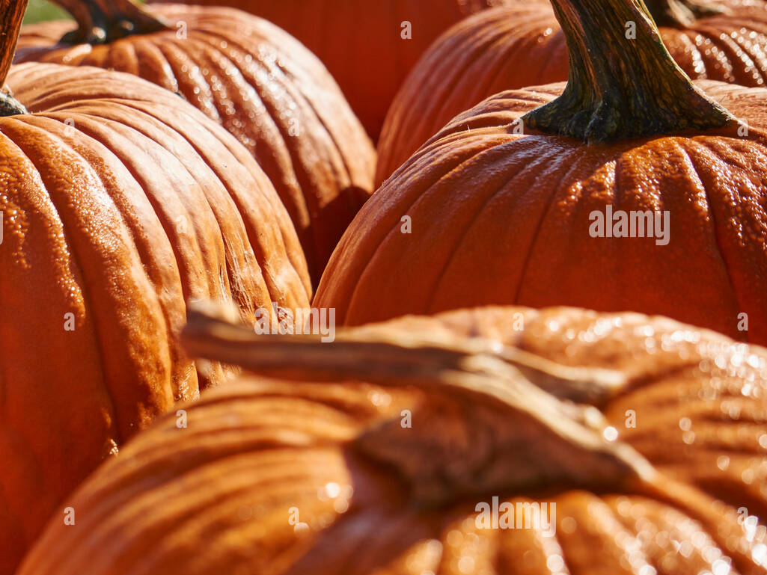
> Checking: how far is the pumpkin stem located at (453,407) from my camera right now? Round it.
about 21 inches
